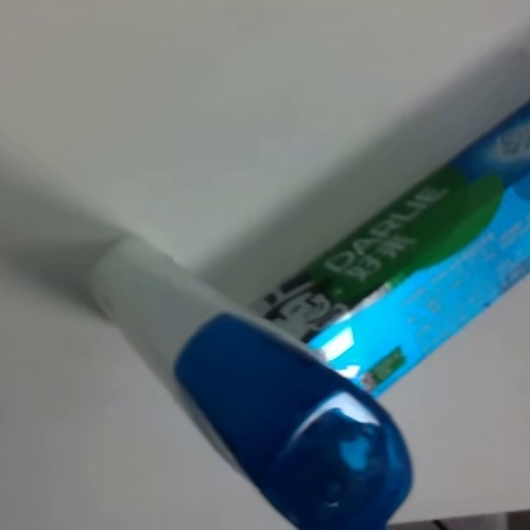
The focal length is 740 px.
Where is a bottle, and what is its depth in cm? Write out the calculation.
Position in the image: (239, 371)
Endpoints: (203, 435), (295, 341)
Size in the image = √((295 − 203)² + (435 − 341)²) = 132 px
True size ≈ 3.4 cm
Depth = focal length × true size ÷ size in the image = 740 × 3.4 ÷ 132 = 19.1 cm
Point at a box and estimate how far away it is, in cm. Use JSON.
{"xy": [446, 239], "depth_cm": 30.6}
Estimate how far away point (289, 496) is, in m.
0.162
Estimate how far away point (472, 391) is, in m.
0.387
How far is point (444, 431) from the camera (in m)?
0.384
